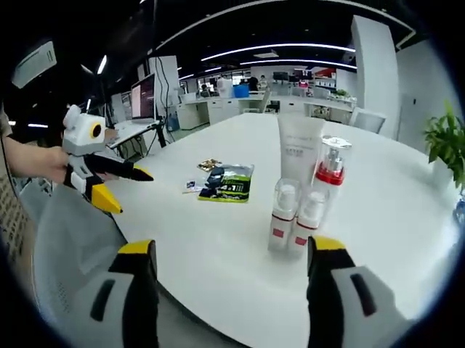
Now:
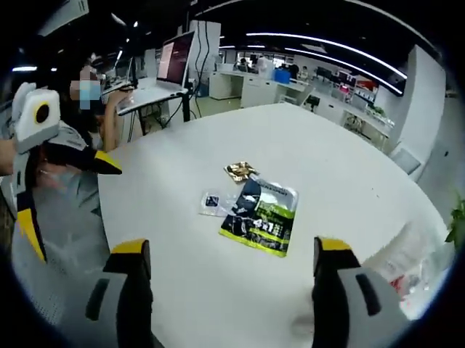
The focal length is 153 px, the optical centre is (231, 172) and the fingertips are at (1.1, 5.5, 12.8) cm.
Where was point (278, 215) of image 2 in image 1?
[238, 181]
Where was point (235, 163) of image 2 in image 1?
[204, 161]
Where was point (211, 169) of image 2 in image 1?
[187, 169]
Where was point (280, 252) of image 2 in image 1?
[244, 200]
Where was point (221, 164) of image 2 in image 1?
[194, 164]
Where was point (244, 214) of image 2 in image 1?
[214, 186]
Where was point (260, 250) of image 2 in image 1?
[228, 202]
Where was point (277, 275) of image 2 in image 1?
[244, 213]
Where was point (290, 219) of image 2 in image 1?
[248, 180]
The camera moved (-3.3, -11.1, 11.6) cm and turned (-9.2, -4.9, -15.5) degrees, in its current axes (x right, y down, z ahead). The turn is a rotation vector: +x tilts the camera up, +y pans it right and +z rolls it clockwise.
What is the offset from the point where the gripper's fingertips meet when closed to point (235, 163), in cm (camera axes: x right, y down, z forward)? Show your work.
Match in image 1: (204, 161)
Lens distortion: small
Without the rotation = (204, 161) rotated by (9.2, 4.9, 15.5) degrees = (224, 131)
Parallax in y = 131 − 163 = -32 px
Pixels from centre = 131 − 172 = -41 px
Depth = (focal length × move down − pixels from centre × move ahead) ÷ parallax = (153 × (-11.1) − (-41) × 11.6) ÷ (-32) = (-1698.3 − (-475.6)) ÷ (-32) = -1222.7 ÷ (-32) = 38.2 cm
Right of the camera ≈ 1.0 cm
Down from the camera ≈ -2.4 cm
From the fingertips = (right, down, depth) − fingertips = (1.0, -2.4, 38.2) − (1.1, 5.5, 12.8) = (-0.1, -7.9, 25.4) cm
Would closing now pinch that exact spot? no
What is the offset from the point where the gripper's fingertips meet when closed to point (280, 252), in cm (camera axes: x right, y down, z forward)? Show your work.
Match in image 1: (244, 200)
Lens distortion: too large to triangulate
Depth ≈ 21.1 cm
Right of the camera ≈ 7.9 cm
Down from the camera ≈ 12.8 cm
From the fingertips = (right, down, depth) − fingertips = (7.9, 12.8, 21.1) − (1.1, 5.5, 12.8) = (6.8, 7.3, 8.3) cm
Would closing now pinch that exact spot? no
